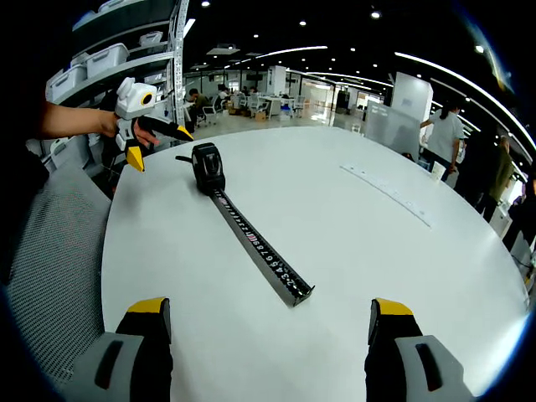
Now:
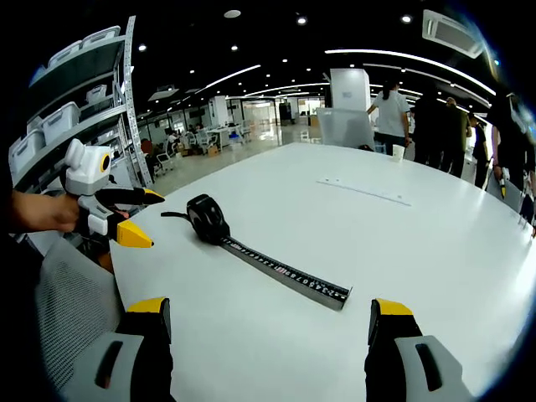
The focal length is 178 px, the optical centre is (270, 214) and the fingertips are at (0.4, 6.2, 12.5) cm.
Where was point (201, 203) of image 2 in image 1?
[203, 149]
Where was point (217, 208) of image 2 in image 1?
[217, 158]
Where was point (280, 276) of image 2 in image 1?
[247, 243]
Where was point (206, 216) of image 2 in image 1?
[203, 163]
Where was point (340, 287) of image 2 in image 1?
[302, 280]
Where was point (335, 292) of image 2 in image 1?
[295, 283]
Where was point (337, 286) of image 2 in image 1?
[300, 278]
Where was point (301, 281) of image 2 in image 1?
[265, 257]
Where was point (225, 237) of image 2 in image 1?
[218, 189]
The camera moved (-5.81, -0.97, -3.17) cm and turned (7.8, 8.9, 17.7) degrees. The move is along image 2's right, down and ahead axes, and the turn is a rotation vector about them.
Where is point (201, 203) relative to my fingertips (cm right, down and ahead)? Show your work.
Match in image 1: (203, 149)
Lens distortion: too large to triangulate
Depth ≈ 30.0 cm
Right of the camera ≈ -12.3 cm
Down from the camera ≈ -2.0 cm
Offset = (right, down, depth) - fingertips = (-12.3, -2.0, 30.0) - (0.4, 6.2, 12.5) = (-12.7, -8.2, 17.5) cm
Between the fingers? no
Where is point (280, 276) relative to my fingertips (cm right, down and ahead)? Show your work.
Match in image 1: (247, 243)
Lens distortion: small
Without the rotation = (247, 243) rotated by (-7.8, -8.9, -17.7) degrees = (232, 280)
Disparity in x = 232 - 280 = -48 px
Pixels from centre = 232 - 270 = -38 px
Depth = (focal length · move right - pixels from centre · move ahead) / disparity = (178 · (-5.81) - (-38) · (-3.17)) / (-48) = (-1034.18 - 120.46) / (-48) = -1154.64 / (-48) = 24.1 cm
Right of the camera ≈ 1.4 cm
Down from the camera ≈ 8.9 cm
Offset = (right, down, depth) - fingertips = (1.4, 8.9, 24.1) - (0.4, 6.2, 12.5) = (1.0, 2.7, 11.6) cm
Between the fingers? no
